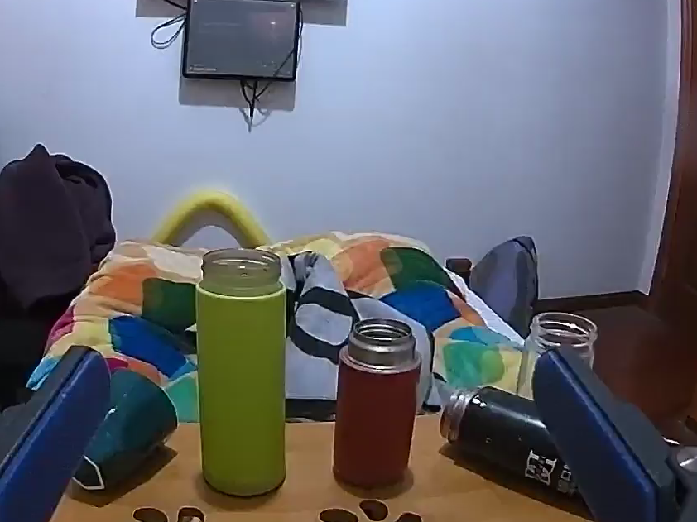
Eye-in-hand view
Would a ruler show the tall green cup as wider than 8 centimetres?
Answer: No.
How far is the tall green cup from where the picture was taken? (in cm)
Answer: 31.4 centimetres.
